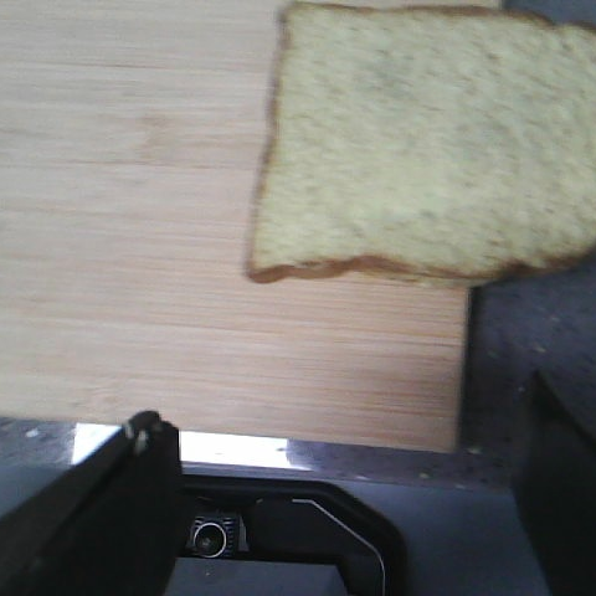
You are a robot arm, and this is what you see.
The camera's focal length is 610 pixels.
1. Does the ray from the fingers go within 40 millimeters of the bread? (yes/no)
no
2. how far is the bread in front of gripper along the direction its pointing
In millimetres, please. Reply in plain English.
That'd be 145 millimeters.
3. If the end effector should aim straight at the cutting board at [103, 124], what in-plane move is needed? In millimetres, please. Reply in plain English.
Go 107 millimeters left and 41 millimeters up.
